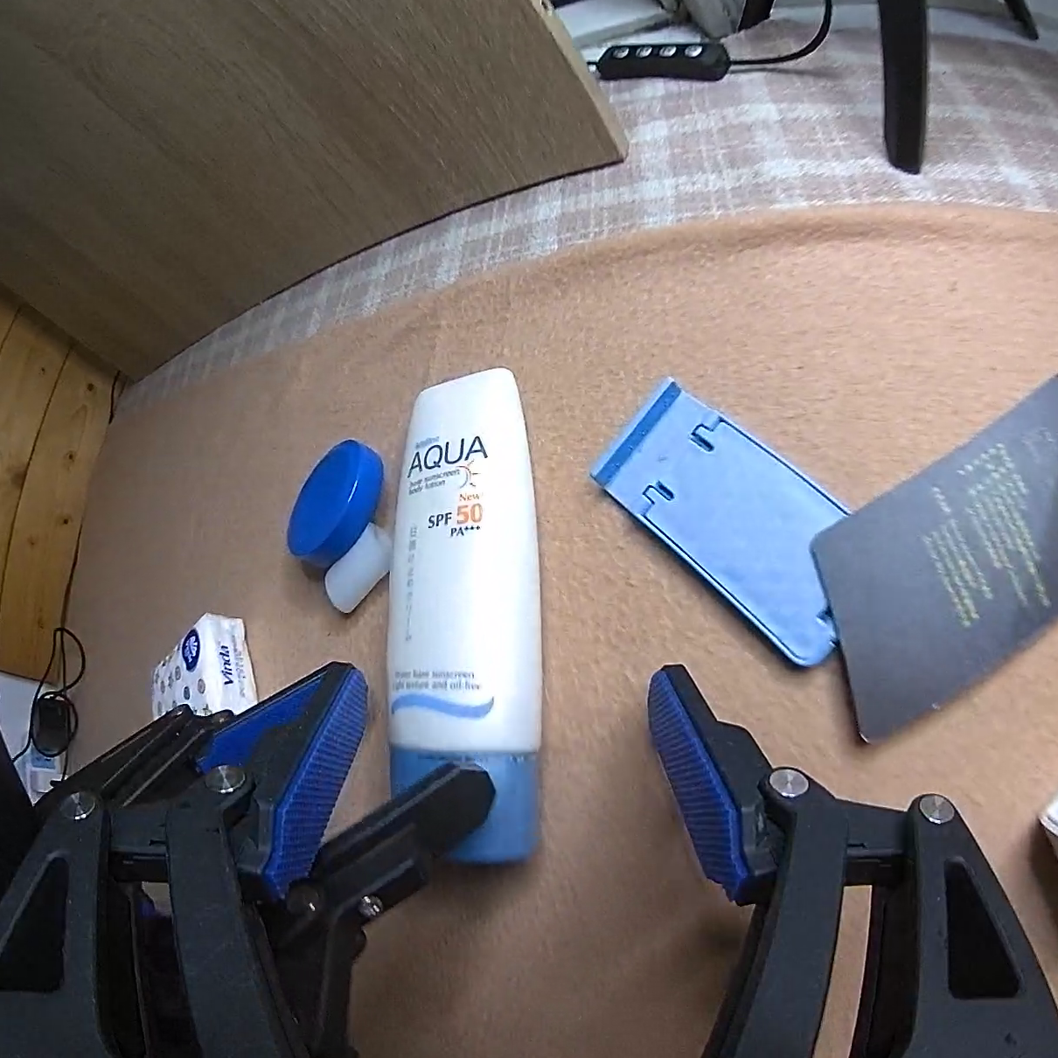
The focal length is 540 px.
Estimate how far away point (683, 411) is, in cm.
13.5
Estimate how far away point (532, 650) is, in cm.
13.4
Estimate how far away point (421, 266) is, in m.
0.225
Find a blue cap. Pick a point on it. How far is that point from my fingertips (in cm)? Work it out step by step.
Where the fingertips would meet: pixel (507, 677), depth ≈ 12.9 cm
Blue cap: pixel (338, 497), depth ≈ 18.2 cm
Forward = object depth - fingertip depth = 18.2 - 12.9 = 5.3 cm
Right of the fingertips ≈ -5.8 cm
Down from the fingertips ≈ -4.8 cm
Straight-line distance = √(forward² + right² + down²) = √(5.3² + (-5.8)² + (-4.8)²) = 9.2 cm
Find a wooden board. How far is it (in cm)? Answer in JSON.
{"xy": [334, 86], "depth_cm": 15.9}
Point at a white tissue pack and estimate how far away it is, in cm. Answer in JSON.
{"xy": [207, 674], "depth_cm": 19.5}
